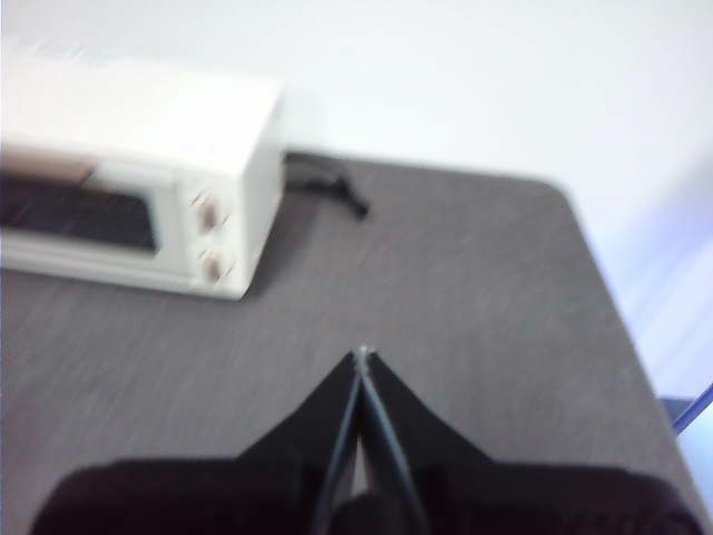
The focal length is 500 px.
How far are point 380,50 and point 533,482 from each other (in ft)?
2.681

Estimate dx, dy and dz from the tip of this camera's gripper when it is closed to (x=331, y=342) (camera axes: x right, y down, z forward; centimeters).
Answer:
(-4.1, 6.8, 47.7)

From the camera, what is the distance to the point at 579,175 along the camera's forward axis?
3.063ft

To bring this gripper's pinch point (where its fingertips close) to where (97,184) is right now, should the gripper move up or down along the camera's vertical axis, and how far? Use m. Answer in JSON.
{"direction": "up", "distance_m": 0.109}

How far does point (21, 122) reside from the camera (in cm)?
49.7

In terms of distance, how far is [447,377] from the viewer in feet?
1.961

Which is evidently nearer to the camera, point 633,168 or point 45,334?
point 45,334

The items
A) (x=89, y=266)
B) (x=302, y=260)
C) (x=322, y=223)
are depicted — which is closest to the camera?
(x=89, y=266)

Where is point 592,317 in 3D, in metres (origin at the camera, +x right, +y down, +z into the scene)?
(0.317, 0.072, 0.706)

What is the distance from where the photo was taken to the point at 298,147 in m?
0.916

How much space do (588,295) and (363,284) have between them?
33.3 cm

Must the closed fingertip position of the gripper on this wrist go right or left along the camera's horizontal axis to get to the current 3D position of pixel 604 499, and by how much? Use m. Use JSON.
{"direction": "right", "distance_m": 0.026}

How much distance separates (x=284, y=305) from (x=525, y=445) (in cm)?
32.6

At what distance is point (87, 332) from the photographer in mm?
571

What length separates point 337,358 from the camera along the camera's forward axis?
1.955ft

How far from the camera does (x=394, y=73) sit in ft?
2.669

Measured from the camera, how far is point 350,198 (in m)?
0.790

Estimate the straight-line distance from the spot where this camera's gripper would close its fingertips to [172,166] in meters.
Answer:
0.421

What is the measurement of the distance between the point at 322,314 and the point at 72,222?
0.987 feet

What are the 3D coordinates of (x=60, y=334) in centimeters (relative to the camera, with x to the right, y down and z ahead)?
(-34.1, 7.7, 56.5)

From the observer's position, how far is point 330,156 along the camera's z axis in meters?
0.916

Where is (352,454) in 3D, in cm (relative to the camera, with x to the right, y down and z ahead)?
(-0.3, 4.3, 11.5)

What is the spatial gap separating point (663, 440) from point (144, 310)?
0.624m

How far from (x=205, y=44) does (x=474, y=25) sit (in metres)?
0.414

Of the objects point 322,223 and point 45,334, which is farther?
point 322,223

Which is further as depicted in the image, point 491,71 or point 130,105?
point 491,71

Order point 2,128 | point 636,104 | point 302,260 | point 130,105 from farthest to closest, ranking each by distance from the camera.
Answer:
point 636,104 > point 302,260 > point 130,105 > point 2,128
